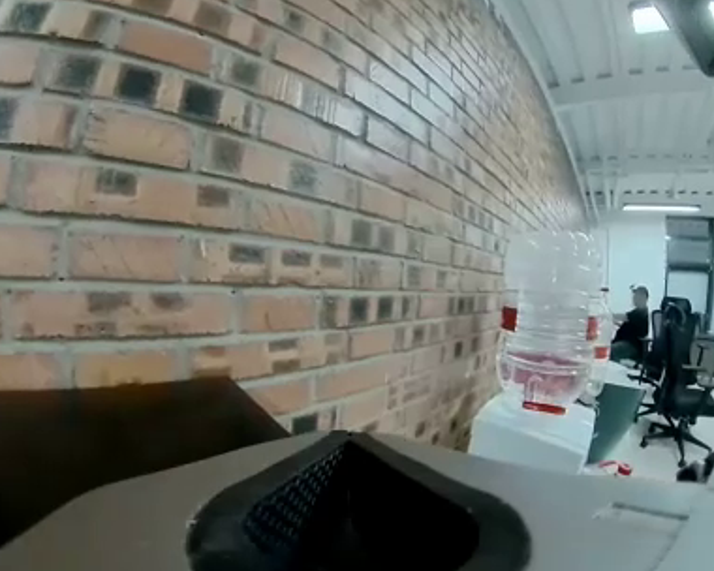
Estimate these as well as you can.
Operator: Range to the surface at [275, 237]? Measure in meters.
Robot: approximately 0.347 m
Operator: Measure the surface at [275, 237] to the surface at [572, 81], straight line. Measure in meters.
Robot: approximately 3.047 m
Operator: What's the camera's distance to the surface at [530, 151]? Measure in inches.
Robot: approximately 46.6 in
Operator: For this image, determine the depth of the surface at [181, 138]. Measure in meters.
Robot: approximately 0.253 m
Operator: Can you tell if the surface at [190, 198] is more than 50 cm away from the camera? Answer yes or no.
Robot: no
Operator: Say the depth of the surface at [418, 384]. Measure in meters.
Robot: approximately 0.613 m
